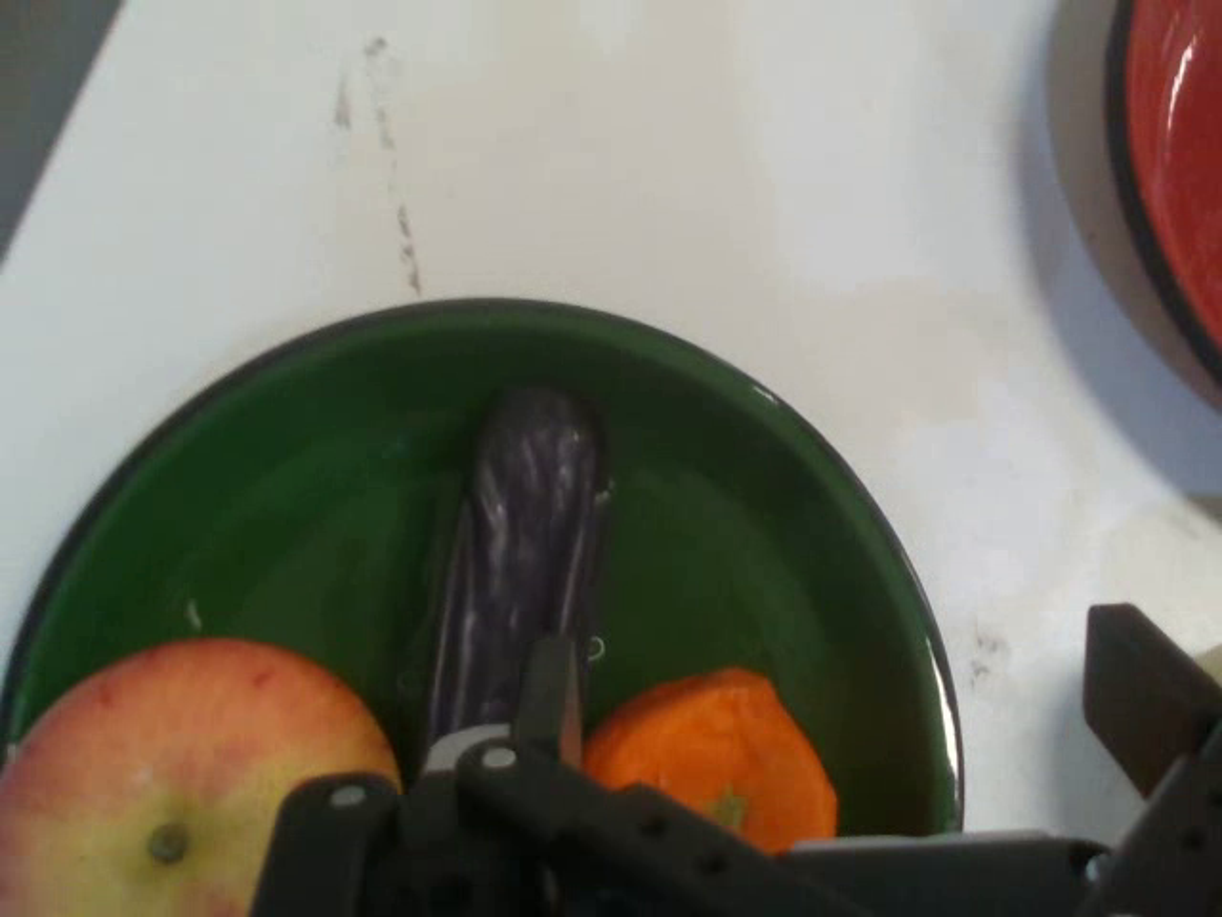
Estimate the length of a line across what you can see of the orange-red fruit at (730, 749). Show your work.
True size ~ 5.1 cm
Opposite edges: (623, 706), (835, 792)
Size in the image = sqrt((835 - 623)**2 + (792 - 706)**2) = 229 px
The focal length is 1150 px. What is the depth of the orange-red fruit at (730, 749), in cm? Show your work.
Depth = focal length * true size / size in the image = 1150 * 5.1 / 229 = 25.6 cm
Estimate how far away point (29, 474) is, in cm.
30.5
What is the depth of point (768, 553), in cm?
29.9
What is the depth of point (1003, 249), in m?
0.336
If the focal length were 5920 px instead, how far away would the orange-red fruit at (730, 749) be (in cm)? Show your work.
Depth = focal length * true size / size in the image = 5920 * 5.1 / 229 = 131.8 cm
